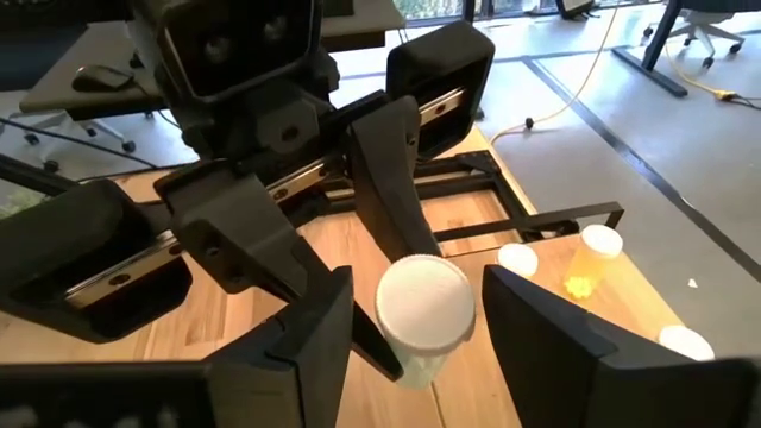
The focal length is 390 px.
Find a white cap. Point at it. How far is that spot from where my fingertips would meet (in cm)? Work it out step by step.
Where the fingertips would meet: pixel (425, 279), depth ≈ 10.9 cm
White cap: pixel (423, 295), depth ≈ 11.3 cm
Forward = object depth − fingertip depth = 11.3 − 10.9 = 0.4 cm
Right of the fingertips ≈ 0.0 cm
Down from the fingertips ≈ 0.5 cm
Distance = √(forward² + right² + down²) = √(0.4² + 0.0² + 0.5²) = 0.6 cm
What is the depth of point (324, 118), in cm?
15.3
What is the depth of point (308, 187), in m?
0.162
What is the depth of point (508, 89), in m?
2.606
